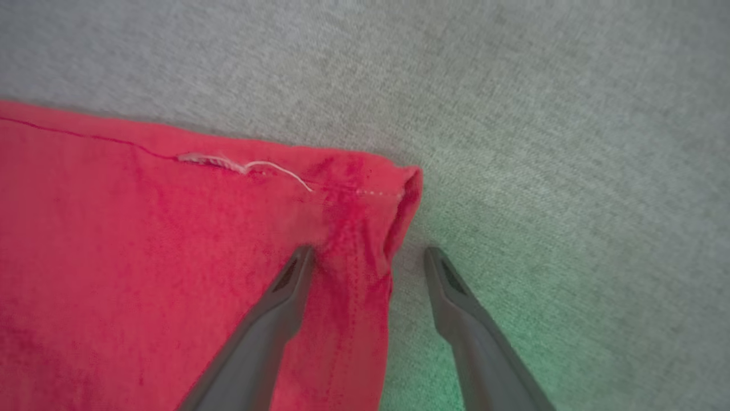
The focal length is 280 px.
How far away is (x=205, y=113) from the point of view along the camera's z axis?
0.119 m

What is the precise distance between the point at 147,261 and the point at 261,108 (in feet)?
0.280

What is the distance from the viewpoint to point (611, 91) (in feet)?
0.347

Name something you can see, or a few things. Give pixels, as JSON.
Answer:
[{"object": "loose thread", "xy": [245, 166]}]

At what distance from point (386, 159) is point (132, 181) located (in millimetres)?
114

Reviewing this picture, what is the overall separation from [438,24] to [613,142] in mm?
81

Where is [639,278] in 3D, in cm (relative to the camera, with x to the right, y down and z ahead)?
(10.5, 2.8, 10.3)

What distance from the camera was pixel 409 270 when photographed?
11.1cm

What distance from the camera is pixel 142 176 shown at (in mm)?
124

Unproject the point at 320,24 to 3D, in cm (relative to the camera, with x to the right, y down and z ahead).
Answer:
(-1.8, -7.4, 11.5)

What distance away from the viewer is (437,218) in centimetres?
11.0

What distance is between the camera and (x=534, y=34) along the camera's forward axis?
10.8 centimetres

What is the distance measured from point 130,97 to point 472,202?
0.154 m

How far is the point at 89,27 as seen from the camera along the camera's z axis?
124 millimetres

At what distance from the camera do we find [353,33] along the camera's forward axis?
0.113m
